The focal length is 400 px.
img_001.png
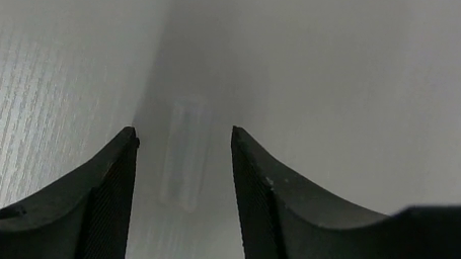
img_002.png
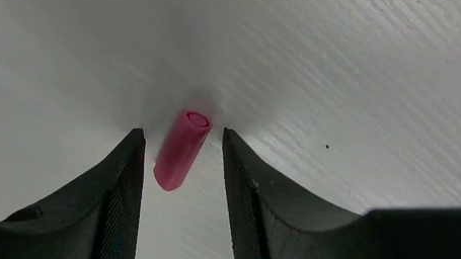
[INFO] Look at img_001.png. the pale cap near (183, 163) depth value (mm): 157
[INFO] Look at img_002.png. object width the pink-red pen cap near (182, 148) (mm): 13
